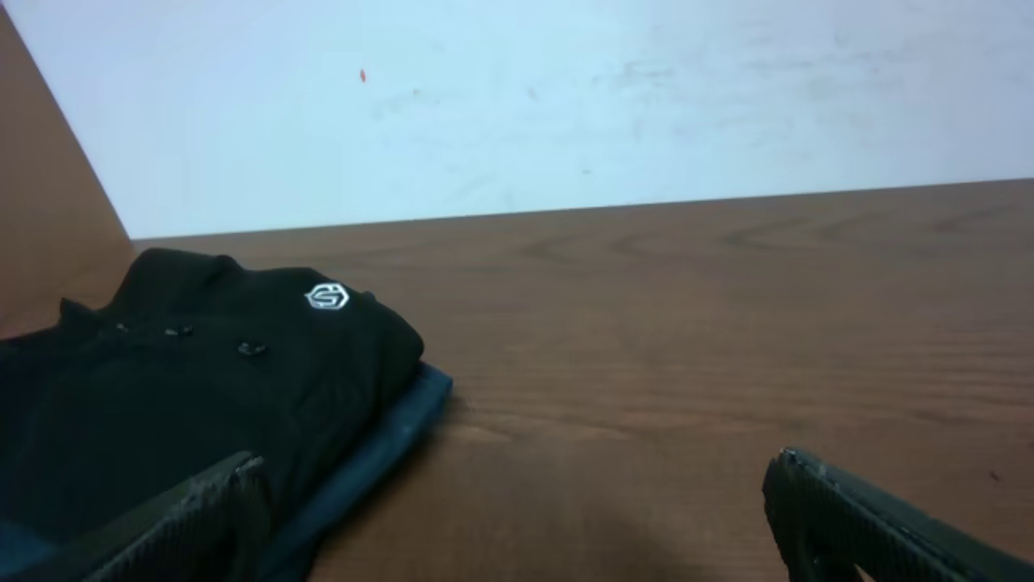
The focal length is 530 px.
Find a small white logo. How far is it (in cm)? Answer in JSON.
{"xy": [328, 296], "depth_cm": 28.0}
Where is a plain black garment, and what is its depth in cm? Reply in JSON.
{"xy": [210, 371], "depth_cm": 22.9}
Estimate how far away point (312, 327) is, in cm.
25.9
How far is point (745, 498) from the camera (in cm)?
27.0
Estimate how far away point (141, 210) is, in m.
0.635
